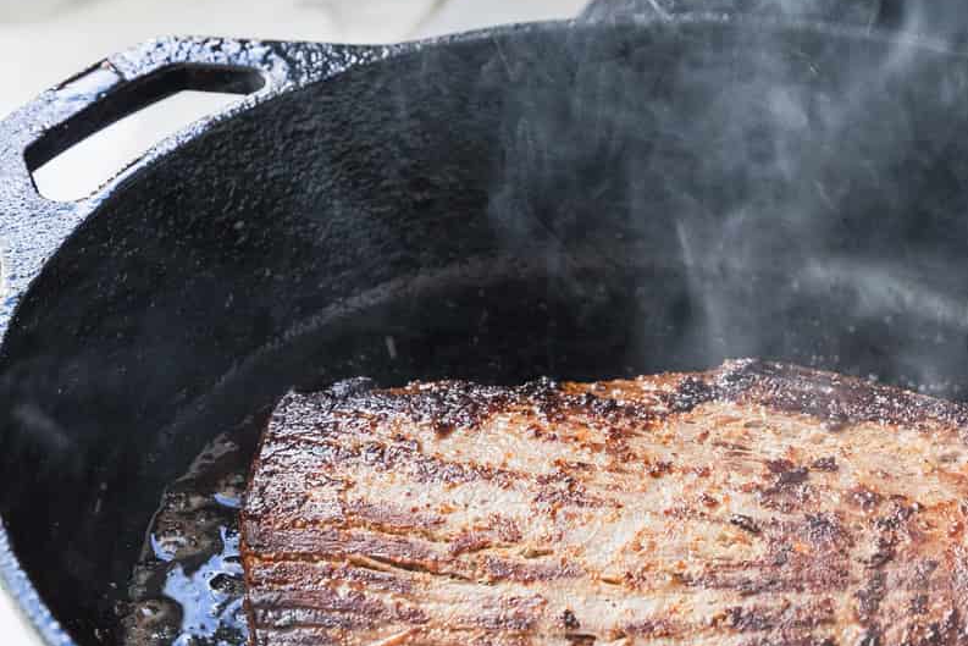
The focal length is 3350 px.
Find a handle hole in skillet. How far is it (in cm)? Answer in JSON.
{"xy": [131, 125], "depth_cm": 74.7}
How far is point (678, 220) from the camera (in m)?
0.715
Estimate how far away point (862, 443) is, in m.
0.632
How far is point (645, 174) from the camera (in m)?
0.710
